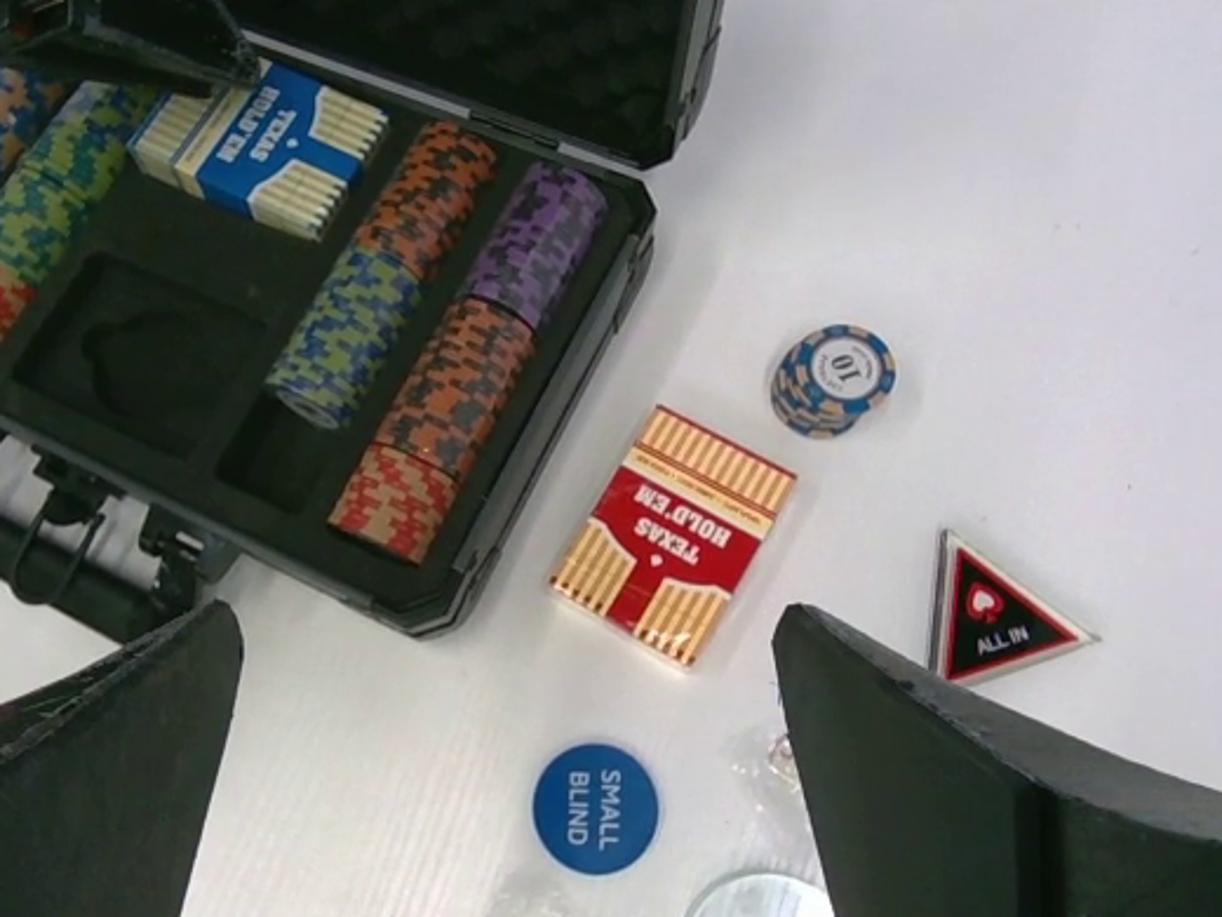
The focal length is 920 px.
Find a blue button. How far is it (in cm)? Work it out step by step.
Position in the image: (595, 810)
Opposite edges: (595, 744), (595, 873)
Size in the image = 873 - 744 = 129 px
Physical size ≈ 4.8 cm
Distance from the camera = focal length · physical size / size in the image = 920 · 4.8 / 129 = 34.2 cm
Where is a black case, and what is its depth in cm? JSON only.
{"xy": [555, 38], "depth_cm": 36.6}
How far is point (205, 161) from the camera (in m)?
0.389
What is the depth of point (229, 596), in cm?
39.5
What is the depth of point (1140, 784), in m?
0.080
